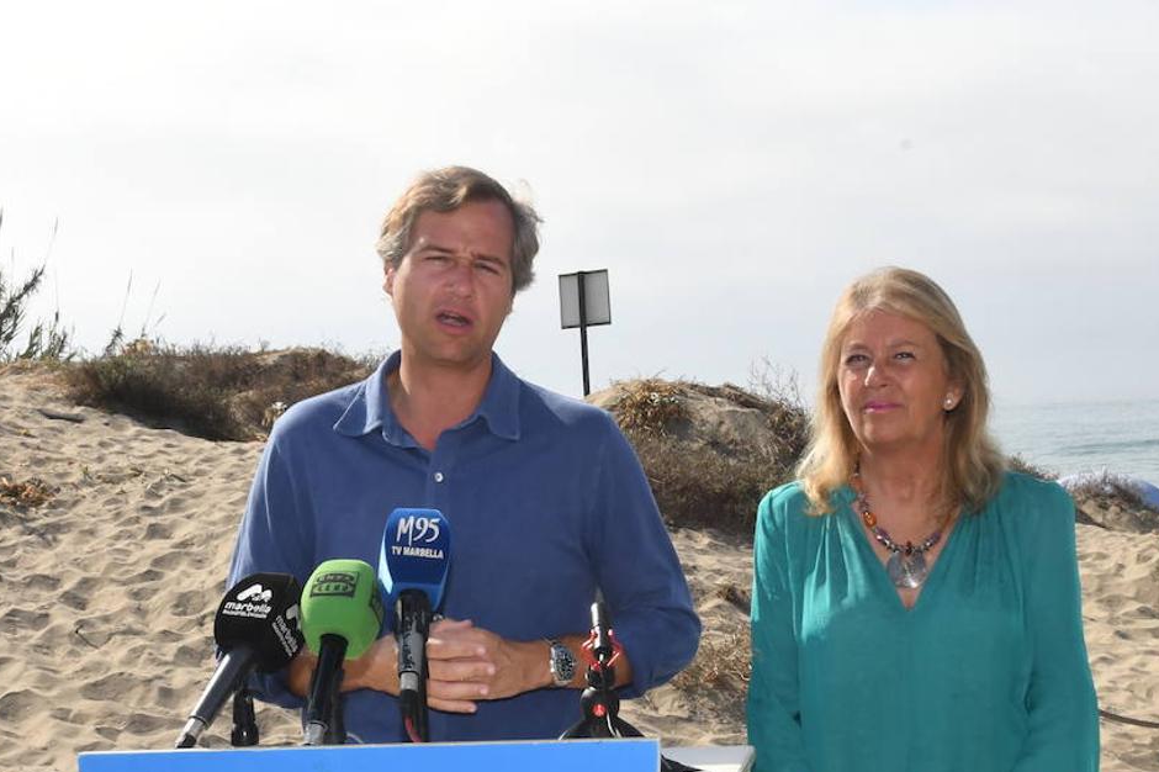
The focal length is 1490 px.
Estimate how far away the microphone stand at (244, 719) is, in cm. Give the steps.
Edge pixels: (244, 683), (244, 747)
Physical size parallel to the image plane: about 9.6 cm
Apparent size = 747 - 683 = 64 px
Distance = focal length * physical size / apparent size = 1490 * 9.6 / 64 = 223.5 cm
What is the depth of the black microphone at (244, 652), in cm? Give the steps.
Edge pixels: (284, 575), (233, 744)
Physical size parallel to the image plane: about 25.0 cm
Apparent size = sqrt((284 - 233)^2 + (744 - 575)^2) = 177 px
Distance = focal length * physical size / apparent size = 1490 * 25.0 / 177 = 210.5 cm
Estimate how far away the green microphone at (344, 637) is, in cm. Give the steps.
Edge pixels: (340, 559), (340, 744)
Physical size parallel to the image plane: about 26.4 cm
Apparent size = 744 - 559 = 185 px
Distance = focal length * physical size / apparent size = 1490 * 26.4 / 185 = 212.6 cm
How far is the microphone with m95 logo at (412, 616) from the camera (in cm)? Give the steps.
Edge pixels: (420, 507), (407, 740)
Physical size parallel to the image plane: about 35.3 cm
Apparent size = sqrt((420 - 407)^2 + (740 - 507)^2) = 233 px
Distance = focal length * physical size / apparent size = 1490 * 35.3 / 233 = 225.7 cm
